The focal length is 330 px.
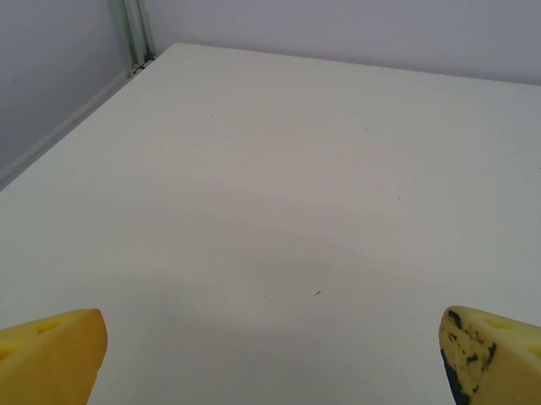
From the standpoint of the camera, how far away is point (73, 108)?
0.37m

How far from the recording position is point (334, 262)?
204 millimetres

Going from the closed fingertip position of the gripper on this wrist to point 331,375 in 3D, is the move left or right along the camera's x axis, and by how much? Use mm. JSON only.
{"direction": "right", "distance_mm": 29}

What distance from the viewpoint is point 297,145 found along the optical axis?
288 mm

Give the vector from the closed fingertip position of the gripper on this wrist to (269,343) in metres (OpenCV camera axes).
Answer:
(-0.001, 0.038, 0.076)

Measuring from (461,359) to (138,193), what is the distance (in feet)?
0.72

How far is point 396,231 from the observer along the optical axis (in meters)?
0.22

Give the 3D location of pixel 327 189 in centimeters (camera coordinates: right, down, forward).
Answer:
(4.5, -1.0, 25.1)

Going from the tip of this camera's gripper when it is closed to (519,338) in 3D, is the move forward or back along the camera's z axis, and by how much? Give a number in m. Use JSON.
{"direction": "back", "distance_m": 0.022}

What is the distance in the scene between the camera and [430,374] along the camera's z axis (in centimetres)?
16.0

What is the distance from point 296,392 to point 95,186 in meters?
0.20

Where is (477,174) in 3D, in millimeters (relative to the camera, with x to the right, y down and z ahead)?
(170, -23, 267)

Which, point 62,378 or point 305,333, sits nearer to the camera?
point 62,378

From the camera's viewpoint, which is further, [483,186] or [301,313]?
[483,186]

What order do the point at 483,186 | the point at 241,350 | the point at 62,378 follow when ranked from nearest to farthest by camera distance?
the point at 62,378 < the point at 241,350 < the point at 483,186

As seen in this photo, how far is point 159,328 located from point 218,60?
33.9 cm

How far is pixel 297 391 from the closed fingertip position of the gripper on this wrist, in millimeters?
82

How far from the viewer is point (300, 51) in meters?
0.41

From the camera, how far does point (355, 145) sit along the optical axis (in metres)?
0.29

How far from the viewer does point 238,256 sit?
0.21 metres

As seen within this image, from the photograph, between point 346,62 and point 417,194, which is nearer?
point 417,194

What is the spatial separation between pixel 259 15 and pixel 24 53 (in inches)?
9.73

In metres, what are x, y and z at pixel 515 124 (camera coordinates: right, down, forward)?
(0.243, -0.077, 0.322)

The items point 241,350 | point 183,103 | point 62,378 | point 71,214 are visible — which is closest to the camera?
point 62,378

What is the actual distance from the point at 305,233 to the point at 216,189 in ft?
0.25

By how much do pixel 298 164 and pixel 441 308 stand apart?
144mm

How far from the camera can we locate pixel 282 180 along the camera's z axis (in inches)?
10.10
